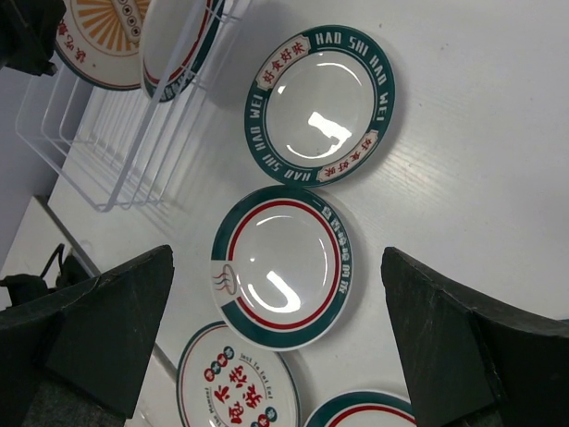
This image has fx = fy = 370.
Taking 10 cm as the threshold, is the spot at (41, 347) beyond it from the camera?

nope

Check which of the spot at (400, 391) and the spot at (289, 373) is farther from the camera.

the spot at (289, 373)

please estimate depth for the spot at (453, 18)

38.1 cm

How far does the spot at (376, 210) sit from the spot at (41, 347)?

37.0 cm

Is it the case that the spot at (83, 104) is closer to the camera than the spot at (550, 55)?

nope

